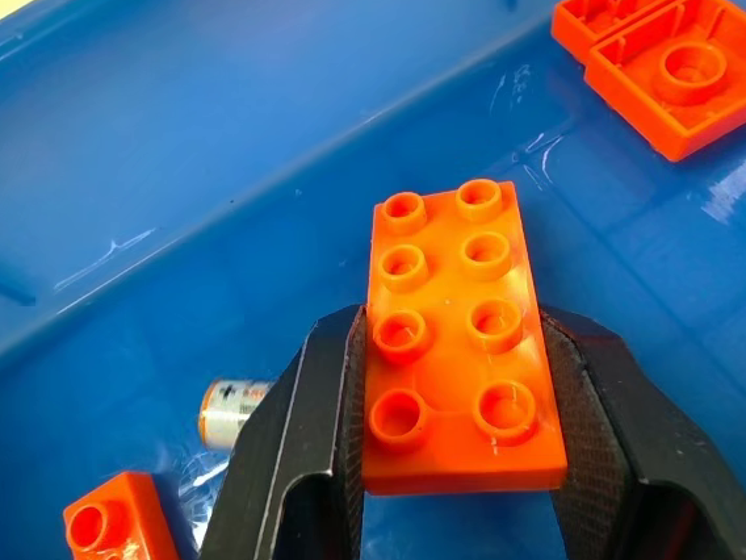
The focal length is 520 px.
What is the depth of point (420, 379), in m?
0.086
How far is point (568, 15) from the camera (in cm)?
12.1
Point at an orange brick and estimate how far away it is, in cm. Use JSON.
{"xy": [456, 350], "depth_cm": 8.8}
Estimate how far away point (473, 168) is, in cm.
12.4
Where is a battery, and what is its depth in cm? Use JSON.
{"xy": [231, 409], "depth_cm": 10.6}
